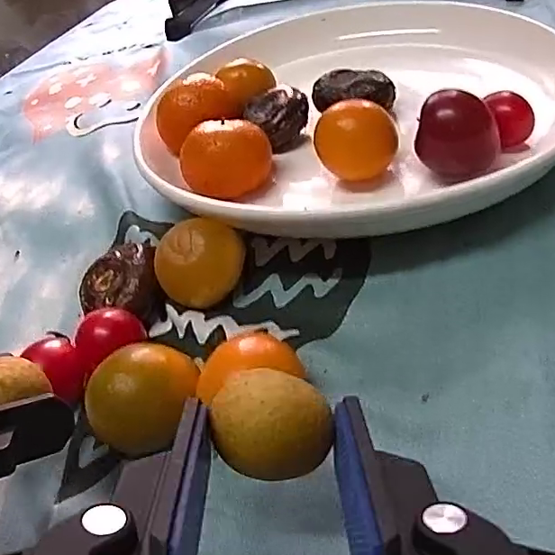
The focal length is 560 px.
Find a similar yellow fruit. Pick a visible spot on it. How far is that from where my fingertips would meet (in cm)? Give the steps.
Where the fingertips would meet: at (280, 427), depth ≈ 12.9 cm
Similar yellow fruit: at (270, 420), depth ≈ 11.2 cm
Forward = object depth − fingertip depth = 11.2 − 12.9 = -1.7 cm
Right of the fingertips ≈ -0.2 cm
Down from the fingertips ≈ -0.6 cm
Distance = √(forward² + right² + down²) = √((-1.7)² + (-0.2)² + (-0.6)²) = 1.8 cm
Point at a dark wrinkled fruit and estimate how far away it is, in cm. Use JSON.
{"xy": [280, 111], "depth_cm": 28.7}
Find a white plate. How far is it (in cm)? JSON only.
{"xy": [425, 46], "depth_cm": 34.6}
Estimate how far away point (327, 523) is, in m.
0.15
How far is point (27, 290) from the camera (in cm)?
28.5
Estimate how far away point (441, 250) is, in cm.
22.2
